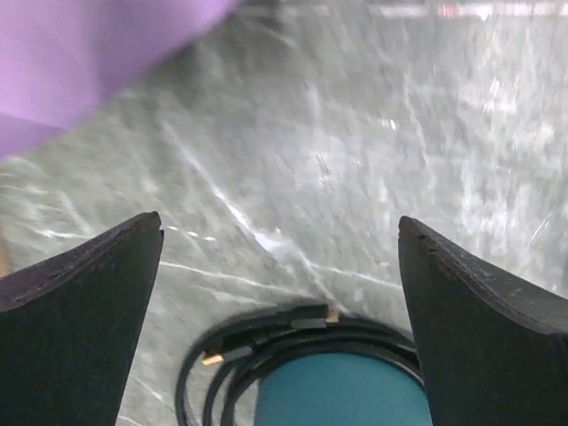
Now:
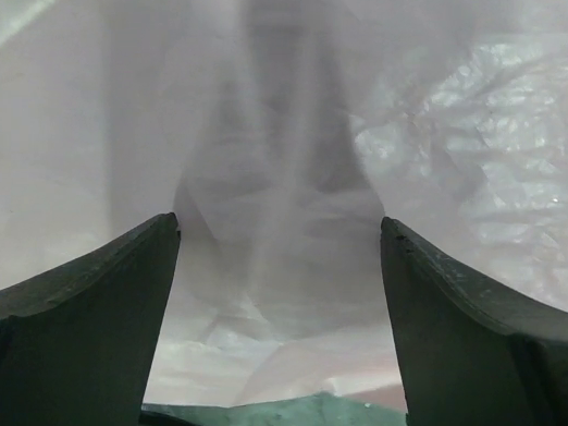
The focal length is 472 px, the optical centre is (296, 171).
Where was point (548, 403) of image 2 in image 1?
on the gripper
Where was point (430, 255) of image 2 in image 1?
on the gripper
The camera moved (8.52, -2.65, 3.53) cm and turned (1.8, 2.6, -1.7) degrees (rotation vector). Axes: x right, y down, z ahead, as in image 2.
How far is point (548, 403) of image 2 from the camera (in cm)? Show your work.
Same point in image 1: it moves with the camera, so can't triangulate
Depth by eye ≈ 5.6 cm
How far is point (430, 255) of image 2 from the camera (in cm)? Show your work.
Same point in image 1: it moves with the camera, so can't triangulate
Depth by eye ≈ 10.7 cm
